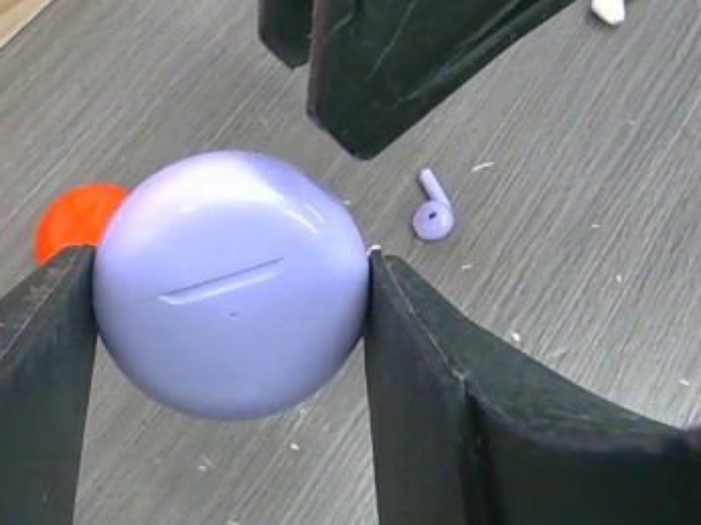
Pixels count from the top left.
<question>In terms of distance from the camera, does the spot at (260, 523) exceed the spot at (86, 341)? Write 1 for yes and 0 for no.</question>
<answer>1</answer>
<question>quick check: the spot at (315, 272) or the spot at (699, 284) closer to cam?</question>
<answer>The spot at (315, 272), I think.</answer>
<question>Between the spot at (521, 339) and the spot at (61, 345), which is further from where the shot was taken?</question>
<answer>My answer is the spot at (521, 339).</answer>
